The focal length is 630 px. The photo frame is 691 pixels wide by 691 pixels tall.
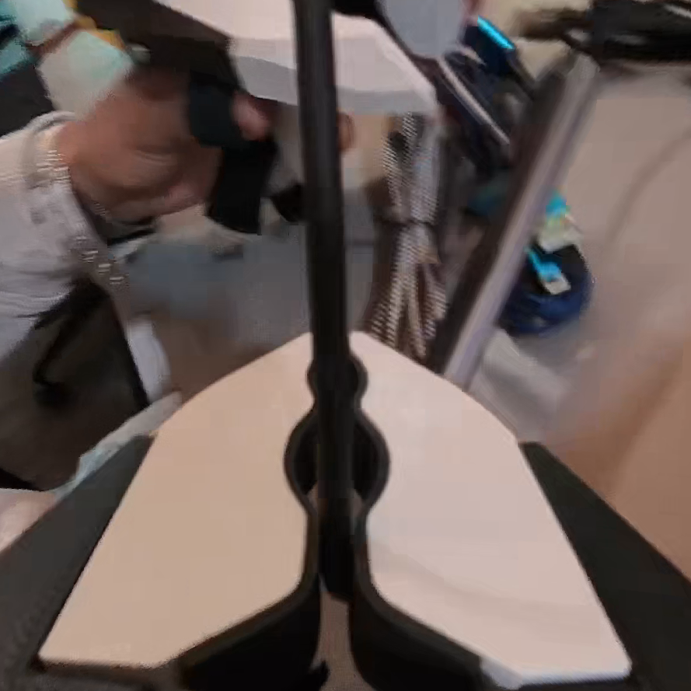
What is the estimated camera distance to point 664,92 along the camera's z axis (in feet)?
0.830

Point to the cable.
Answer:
[324,193]

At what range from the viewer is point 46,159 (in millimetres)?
277

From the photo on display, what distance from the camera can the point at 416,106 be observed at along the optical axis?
0.530ft

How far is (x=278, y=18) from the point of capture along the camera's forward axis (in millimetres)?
172

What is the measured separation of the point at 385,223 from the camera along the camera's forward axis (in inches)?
10.82

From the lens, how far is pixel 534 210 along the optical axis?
0.172 metres

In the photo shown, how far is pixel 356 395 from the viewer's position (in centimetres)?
11.6

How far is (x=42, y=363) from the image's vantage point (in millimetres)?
1526
